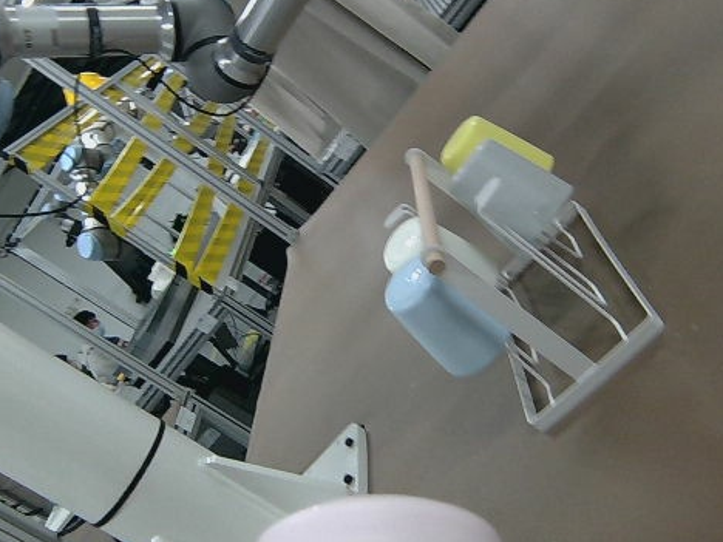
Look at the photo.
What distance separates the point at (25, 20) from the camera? 106.1 cm
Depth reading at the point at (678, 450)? 47.2 cm
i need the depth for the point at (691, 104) 69.5 cm
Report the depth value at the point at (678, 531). 43.8 cm
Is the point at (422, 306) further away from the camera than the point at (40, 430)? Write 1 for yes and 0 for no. 0
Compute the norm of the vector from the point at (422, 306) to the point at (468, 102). 83.9 cm
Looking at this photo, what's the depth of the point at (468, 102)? 131.2 cm
